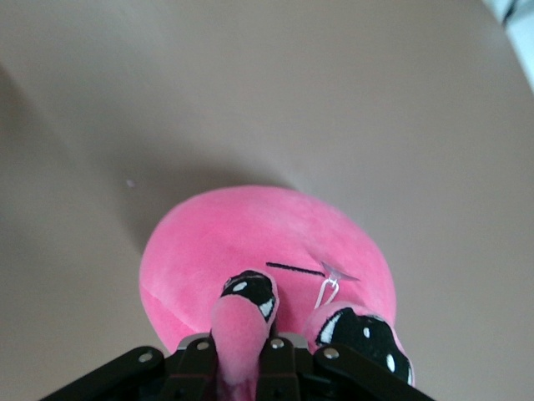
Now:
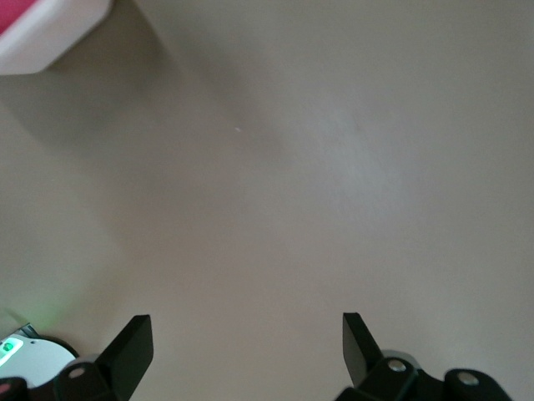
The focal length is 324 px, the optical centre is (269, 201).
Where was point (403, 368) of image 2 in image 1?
on the gripper
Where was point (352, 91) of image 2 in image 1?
[278, 115]
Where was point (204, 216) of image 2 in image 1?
[86, 320]
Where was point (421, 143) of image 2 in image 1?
[381, 173]
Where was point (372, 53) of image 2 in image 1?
[295, 65]
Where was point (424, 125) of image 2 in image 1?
[379, 150]
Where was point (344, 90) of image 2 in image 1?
[267, 115]
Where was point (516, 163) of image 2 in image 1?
[502, 185]
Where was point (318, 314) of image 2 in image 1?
out of view
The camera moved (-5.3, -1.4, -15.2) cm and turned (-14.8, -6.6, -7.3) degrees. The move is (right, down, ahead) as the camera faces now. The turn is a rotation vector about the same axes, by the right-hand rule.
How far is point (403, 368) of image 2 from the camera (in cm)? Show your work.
In image 1: it moves with the camera, so can't triangulate
Depth by eye ≈ 10.2 cm
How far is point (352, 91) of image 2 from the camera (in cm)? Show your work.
In image 1: (278, 115)
Lens distortion: small
Without the rotation = (278, 115) rotated by (14.8, 6.6, 7.3) degrees = (337, 20)
Disparity in y = 20 − 91 = -71 px
Pixels from centre = 20 − 201 = -181 px
Depth = (focal length × move down − pixels from centre × move ahead) / disparity = (324 × (-1.4) − (-181) × (-15.2)) / (-71) = (-453.6 − 2751.2) / (-71) = -3204.8 / (-71) = 45.1 cm
